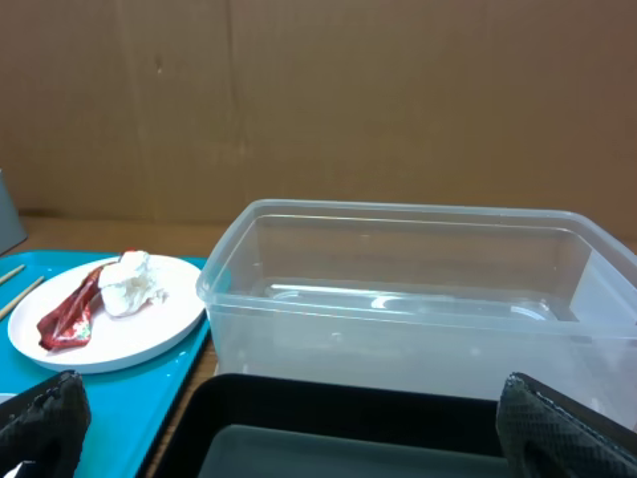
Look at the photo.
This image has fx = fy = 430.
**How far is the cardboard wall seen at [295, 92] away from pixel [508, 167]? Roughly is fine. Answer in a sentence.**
My estimate is 30 cm.

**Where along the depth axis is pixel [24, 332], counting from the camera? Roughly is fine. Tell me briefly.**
Somewhere near 37 cm.

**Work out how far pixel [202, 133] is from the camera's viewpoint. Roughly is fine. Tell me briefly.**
Roughly 59 cm from the viewpoint.

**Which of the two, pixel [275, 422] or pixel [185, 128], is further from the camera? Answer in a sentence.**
Pixel [185, 128] is the more distant one.

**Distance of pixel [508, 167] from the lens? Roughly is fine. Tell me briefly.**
58 cm from the camera.

